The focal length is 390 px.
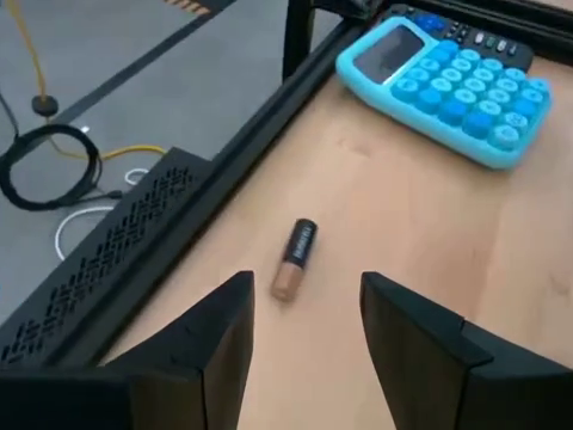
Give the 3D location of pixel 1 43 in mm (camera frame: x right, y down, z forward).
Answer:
(-1317, -792, 1755)

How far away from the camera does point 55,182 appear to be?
4.105 feet

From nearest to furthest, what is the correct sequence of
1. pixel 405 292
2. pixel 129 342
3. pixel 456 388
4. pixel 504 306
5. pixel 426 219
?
pixel 456 388, pixel 405 292, pixel 129 342, pixel 504 306, pixel 426 219

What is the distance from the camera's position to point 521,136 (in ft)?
0.870

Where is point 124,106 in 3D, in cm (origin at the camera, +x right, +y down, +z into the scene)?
(-65.3, -43.6, 154.7)

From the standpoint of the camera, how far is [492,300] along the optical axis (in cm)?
21.3

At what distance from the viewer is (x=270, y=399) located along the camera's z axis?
175 millimetres

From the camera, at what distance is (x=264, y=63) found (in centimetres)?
176.8

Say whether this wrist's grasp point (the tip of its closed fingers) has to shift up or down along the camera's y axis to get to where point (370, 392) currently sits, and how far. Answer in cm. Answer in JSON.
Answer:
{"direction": "down", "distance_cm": 6.3}

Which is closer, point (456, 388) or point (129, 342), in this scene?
point (456, 388)

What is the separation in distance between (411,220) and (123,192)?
4.042ft

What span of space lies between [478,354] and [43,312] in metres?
0.542

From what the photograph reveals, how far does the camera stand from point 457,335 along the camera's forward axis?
2.64 inches

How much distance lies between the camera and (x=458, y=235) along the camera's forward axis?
0.774 feet

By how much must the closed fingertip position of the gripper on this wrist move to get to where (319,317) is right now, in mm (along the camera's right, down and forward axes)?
(9, 33, 91)

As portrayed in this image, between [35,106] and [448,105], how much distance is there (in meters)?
1.099

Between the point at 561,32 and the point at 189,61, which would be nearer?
the point at 561,32

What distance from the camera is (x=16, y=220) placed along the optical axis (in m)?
1.211

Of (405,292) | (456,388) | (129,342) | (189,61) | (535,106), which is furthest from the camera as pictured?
(189,61)

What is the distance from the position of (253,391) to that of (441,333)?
5.19 inches

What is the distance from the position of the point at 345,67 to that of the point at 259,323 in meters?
0.203

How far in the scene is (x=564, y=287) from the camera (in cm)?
22.0

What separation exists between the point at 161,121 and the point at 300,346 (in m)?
1.475

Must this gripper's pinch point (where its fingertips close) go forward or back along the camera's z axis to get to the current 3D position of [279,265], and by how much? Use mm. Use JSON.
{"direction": "forward", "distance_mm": 106}

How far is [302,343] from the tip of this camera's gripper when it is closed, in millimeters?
93

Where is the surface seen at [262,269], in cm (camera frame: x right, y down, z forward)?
(-1.4, 3.0, 21.4)

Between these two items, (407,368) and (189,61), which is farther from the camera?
(189,61)
